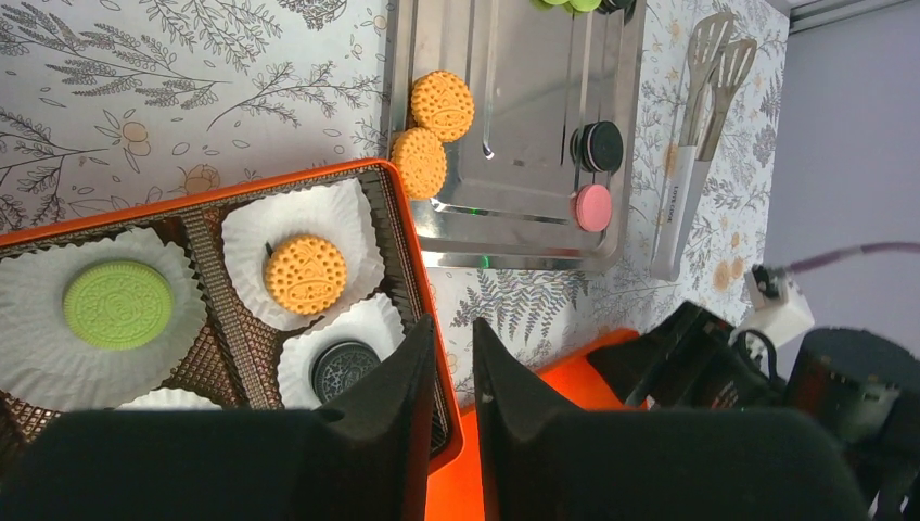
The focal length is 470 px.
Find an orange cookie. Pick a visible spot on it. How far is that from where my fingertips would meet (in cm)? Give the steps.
Where the fingertips would meet: at (455, 324), depth ≈ 14.9 cm
Orange cookie: at (420, 157), depth ≈ 31.3 cm
Forward = object depth - fingertip depth = 31.3 - 14.9 = 16.4 cm
Right of the fingertips ≈ -2.6 cm
Down from the fingertips ≈ -9.1 cm
Straight-line distance = √(forward² + right² + down²) = √(16.4² + (-2.6)² + (-9.1)²) = 18.9 cm
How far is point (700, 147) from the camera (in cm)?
53.9
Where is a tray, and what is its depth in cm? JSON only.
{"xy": [228, 368], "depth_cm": 26.4}
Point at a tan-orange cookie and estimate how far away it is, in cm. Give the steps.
Location: (308, 270)
Edge pixels: (278, 302), (334, 246)
Size in pixels = √((334 - 278)² + (302 - 246)²) = 79 px
Actual size ≈ 4.6 cm
Depth = focal length × actual size / size in pixels = 470 × 4.6 / 79 = 27.4 cm
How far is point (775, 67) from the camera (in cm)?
62.9
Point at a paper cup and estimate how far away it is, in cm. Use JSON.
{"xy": [62, 375], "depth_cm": 22.3}
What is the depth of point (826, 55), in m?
0.661
